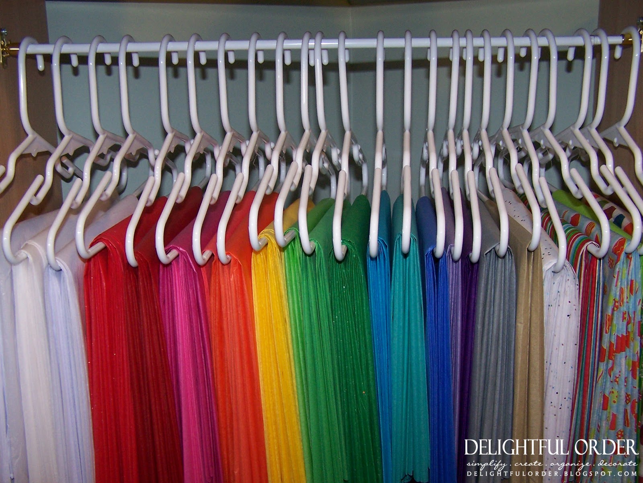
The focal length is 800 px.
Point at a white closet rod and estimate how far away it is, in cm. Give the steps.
Position in the image: (297, 44)
Opposite edges: (31, 49), (621, 40)
Apparent span = √((621 − 31)² + (49 − 40)²) = 590 px
Real span ≈ 55.2 cm
Depth = focal length × real span ÷ apparent span = 800 × 55.2 ÷ 590 = 74.8 cm
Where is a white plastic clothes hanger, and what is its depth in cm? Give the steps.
Position in the image: (535, 160)
Opposite edges: (545, 29), (556, 272)
Apparent span = √((556 − 545)² + (272 − 29)²) = 243 px
Real span ≈ 21.1 cm
Depth = focal length × real span ÷ apparent span = 800 × 21.1 ÷ 243 = 69.5 cm
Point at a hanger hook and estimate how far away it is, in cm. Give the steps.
Position in the image: (632, 71)
Opposite edges: (624, 126), (632, 27)
Apparent span = √((632 − 624)² + (126 − 27)²) = 99 px
Real span ≈ 9.2 cm
Depth = focal length × real span ÷ apparent span = 800 × 9.2 ÷ 99 = 74.3 cm
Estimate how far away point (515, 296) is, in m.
0.670
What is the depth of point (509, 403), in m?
0.679
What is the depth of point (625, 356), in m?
0.663
